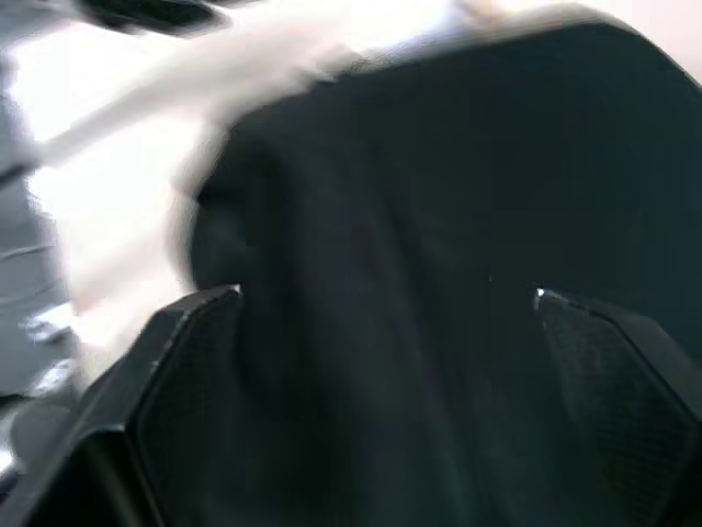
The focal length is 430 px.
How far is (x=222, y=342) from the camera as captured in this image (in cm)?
8.6

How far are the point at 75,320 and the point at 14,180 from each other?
0.583 feet

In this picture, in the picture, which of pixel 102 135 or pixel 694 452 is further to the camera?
pixel 102 135

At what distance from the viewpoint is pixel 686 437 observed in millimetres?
58

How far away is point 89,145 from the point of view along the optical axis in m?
0.35

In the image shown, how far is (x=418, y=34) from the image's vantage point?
352 mm

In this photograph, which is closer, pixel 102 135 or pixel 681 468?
pixel 681 468

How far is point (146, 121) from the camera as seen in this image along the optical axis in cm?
35.7

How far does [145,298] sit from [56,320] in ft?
0.19

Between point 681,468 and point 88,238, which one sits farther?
point 88,238

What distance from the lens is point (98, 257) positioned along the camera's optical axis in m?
0.28

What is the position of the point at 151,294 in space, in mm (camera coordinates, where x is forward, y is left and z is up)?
(247, 115, -18)

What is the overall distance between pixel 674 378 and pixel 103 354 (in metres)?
0.25

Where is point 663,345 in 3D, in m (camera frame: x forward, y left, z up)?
(0.068, -0.050, -0.013)

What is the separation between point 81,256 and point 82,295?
3.4cm

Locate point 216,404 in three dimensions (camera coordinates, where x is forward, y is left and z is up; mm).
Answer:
(81, 25, -26)

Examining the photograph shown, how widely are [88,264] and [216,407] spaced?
243 millimetres

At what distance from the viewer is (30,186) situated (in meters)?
0.34

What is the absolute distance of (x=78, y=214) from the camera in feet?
1.00

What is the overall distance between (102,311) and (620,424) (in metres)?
0.26

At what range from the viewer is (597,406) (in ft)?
0.25
